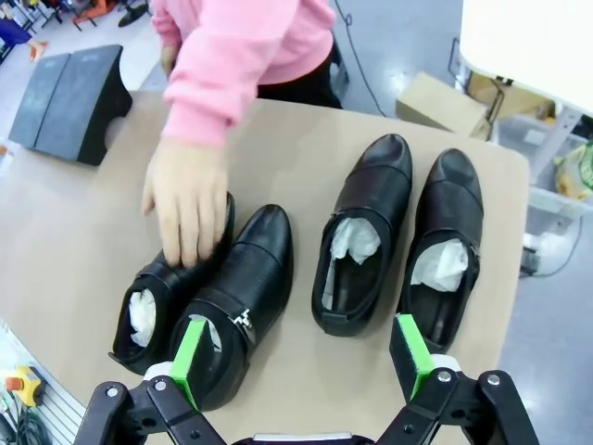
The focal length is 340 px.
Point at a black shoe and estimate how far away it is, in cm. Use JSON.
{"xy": [377, 187], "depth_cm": 37.6}
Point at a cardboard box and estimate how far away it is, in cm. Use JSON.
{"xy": [429, 102], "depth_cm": 123.8}
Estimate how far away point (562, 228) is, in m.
1.147
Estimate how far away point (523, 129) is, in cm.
123.9
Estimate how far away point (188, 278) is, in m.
0.392
